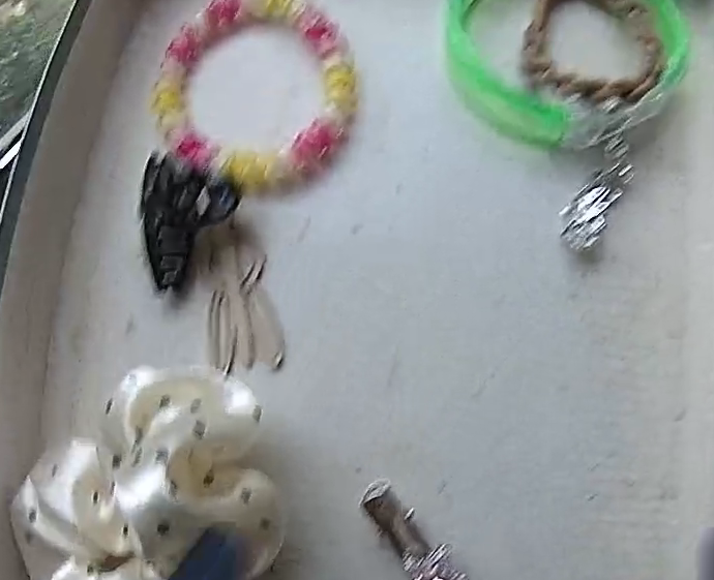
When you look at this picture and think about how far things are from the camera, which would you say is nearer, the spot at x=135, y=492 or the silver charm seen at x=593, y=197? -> The spot at x=135, y=492
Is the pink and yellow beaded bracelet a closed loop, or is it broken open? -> The beaded bracelet is a closed loop.
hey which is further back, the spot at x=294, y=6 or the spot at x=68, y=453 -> The spot at x=294, y=6
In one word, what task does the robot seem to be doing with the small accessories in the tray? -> Sorting
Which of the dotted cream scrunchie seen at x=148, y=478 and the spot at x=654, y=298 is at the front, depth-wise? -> The dotted cream scrunchie seen at x=148, y=478
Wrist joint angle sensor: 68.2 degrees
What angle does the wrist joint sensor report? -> The wrist joint sensor reports 68.2 degrees.
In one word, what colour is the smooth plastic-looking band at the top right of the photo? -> Green
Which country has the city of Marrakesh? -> Morocco
